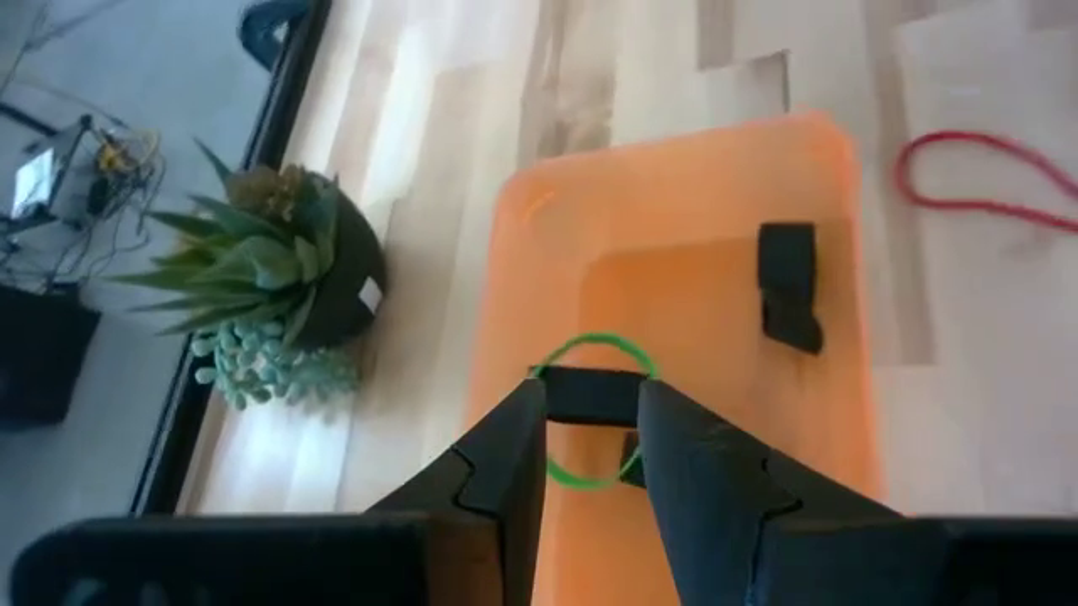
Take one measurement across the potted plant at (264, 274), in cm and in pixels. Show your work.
True span ≈ 12.4 cm
Edge pixels: (208, 382), (317, 175)
Span in the image = √((317 - 208)² + (382 - 175)²) = 234 px
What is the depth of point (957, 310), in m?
0.194
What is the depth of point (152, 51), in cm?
277.0
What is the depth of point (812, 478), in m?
0.067
